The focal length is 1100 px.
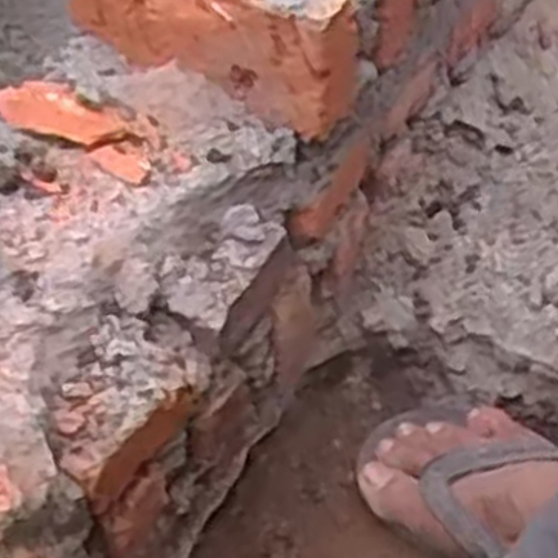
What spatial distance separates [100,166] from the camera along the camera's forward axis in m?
0.562

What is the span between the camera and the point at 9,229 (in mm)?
534

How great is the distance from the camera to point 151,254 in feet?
1.779

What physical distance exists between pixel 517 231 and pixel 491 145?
0.236ft

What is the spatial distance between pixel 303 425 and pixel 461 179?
19.3 centimetres

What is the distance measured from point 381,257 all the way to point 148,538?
235 mm

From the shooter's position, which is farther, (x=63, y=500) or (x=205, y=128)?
(x=205, y=128)

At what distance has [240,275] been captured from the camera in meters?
0.560

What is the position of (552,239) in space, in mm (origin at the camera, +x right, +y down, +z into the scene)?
(176, -26, 697)

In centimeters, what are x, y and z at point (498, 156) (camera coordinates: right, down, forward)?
(15.0, -8.4, 74.0)

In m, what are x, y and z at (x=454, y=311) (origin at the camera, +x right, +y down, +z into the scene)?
(0.110, 0.020, 0.685)

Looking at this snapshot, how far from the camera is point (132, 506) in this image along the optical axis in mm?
541

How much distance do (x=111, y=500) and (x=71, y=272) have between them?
0.349ft

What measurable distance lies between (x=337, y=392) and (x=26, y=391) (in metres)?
0.283

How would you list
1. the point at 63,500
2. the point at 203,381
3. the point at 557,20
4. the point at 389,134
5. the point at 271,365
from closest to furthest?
1. the point at 63,500
2. the point at 203,381
3. the point at 271,365
4. the point at 389,134
5. the point at 557,20

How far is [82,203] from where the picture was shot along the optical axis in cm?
55.2

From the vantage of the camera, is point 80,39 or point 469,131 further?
point 469,131

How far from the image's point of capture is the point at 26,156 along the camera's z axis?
1.864 feet

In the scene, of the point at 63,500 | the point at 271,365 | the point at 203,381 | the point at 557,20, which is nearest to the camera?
the point at 63,500

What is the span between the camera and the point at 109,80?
1.926ft

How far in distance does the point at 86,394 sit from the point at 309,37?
0.652 ft

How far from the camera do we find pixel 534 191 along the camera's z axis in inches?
28.41
